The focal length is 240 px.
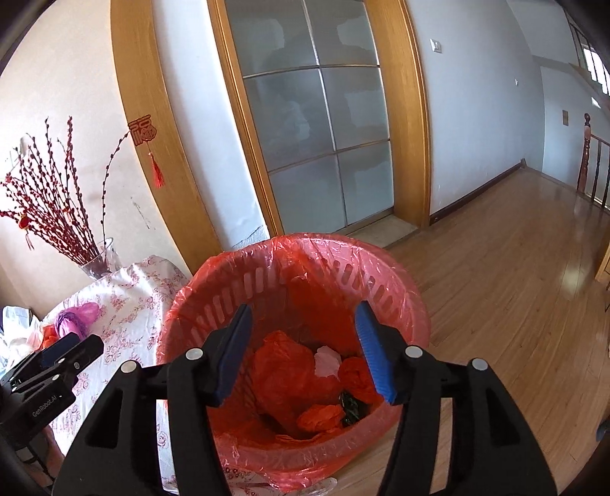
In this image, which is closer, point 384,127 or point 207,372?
point 207,372

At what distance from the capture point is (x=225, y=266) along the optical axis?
30.6cm

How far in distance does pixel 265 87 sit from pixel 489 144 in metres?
1.932

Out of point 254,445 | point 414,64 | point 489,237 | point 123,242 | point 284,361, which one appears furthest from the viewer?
point 489,237

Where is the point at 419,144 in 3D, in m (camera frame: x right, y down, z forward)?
(0.666, -0.595, 1.150)

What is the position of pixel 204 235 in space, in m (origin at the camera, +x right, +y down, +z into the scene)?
(-0.371, -0.046, 0.826)

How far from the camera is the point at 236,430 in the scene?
153 mm

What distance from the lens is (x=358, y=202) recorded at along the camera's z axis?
1.486m

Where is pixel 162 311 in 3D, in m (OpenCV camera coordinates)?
(-0.189, 0.085, 0.265)

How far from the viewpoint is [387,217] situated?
1638mm

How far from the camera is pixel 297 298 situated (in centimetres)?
35.8

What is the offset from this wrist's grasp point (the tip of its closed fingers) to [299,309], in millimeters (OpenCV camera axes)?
(-9, 61, 239)

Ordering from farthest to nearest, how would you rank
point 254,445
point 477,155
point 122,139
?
point 477,155, point 122,139, point 254,445

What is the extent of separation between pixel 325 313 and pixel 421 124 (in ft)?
4.015

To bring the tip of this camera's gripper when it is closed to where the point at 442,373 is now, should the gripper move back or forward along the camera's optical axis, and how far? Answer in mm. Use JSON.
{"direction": "back", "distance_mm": 63}

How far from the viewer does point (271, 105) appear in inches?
39.41

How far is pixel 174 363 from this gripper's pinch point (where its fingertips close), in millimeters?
78

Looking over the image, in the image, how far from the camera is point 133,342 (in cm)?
23.2

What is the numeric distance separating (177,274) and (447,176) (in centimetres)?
162.9

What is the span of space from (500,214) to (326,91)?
63.91 inches

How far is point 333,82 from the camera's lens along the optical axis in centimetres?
105.6

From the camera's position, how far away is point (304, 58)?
0.930m

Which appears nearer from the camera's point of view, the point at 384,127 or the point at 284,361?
the point at 284,361

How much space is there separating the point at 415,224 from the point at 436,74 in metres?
1.018

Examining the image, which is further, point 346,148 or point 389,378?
point 346,148

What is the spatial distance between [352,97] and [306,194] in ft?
2.122

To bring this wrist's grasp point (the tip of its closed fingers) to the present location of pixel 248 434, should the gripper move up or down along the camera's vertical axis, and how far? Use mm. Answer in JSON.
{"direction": "down", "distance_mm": 129}
